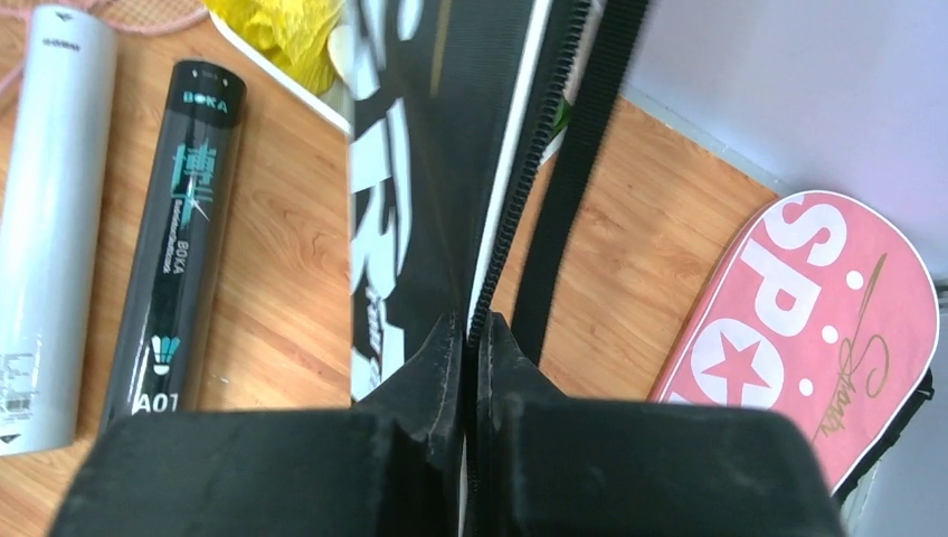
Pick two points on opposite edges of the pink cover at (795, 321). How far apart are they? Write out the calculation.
True size ≈ 24.5 cm
Edge pixels: (712, 278), (916, 384)
Size in pixels = √((916 - 712)² + (384 - 278)²) = 230 px
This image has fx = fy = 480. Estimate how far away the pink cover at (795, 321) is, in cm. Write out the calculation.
Distance from the camera = focal length · true size / size in pixels = 480 · 24.5 / 230 = 51.1 cm
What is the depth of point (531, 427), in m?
0.034
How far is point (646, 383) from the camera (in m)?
0.492
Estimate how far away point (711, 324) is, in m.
0.497
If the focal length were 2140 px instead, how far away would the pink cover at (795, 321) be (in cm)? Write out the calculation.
Distance from the camera = focal length · true size / size in pixels = 2140 · 24.5 / 230 = 228.0 cm
